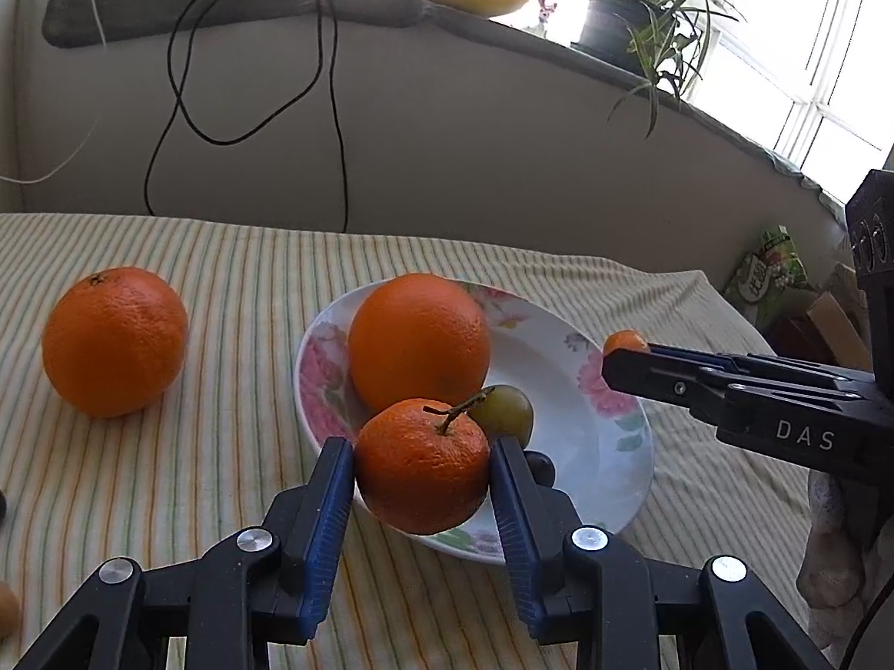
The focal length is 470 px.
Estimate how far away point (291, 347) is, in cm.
25.0
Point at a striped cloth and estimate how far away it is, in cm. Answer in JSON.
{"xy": [48, 510], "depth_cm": 13.5}
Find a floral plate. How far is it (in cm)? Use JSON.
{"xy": [616, 472], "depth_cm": 20.4}
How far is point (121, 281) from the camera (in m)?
0.174
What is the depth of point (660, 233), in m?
0.683
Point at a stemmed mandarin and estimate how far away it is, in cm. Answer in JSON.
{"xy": [424, 468], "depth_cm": 10.8}
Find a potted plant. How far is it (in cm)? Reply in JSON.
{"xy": [647, 11], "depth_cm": 42.3}
